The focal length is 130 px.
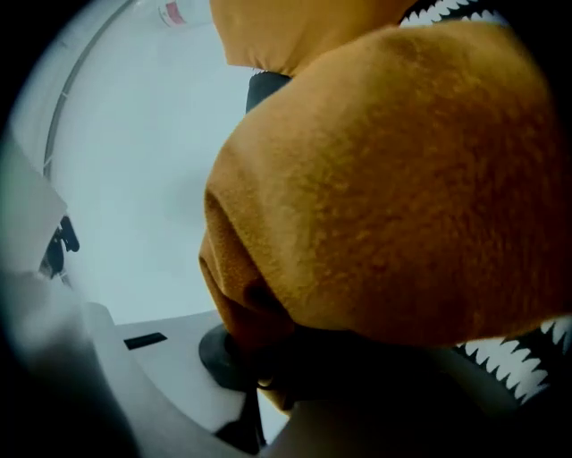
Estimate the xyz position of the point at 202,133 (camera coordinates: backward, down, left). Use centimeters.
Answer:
(-38.6, -34.6, 31.1)

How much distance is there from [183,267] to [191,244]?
0.125m

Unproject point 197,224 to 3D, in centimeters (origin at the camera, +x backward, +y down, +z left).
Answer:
(-46.5, -1.6, 34.5)

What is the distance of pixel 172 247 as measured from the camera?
474 mm

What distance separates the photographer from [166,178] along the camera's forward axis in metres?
0.410

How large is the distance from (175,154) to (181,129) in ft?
0.334

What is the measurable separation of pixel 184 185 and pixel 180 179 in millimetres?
30

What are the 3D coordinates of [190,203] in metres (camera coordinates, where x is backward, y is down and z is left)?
(-0.445, -0.094, 0.367)

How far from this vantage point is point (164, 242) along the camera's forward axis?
467 millimetres

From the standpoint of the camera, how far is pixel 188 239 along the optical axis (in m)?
0.475

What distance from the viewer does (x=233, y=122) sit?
1.305 ft

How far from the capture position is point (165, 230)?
45.6cm

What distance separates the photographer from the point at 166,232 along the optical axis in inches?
18.05

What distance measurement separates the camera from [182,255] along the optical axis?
487mm

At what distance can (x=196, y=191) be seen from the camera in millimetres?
437

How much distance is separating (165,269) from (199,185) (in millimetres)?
436
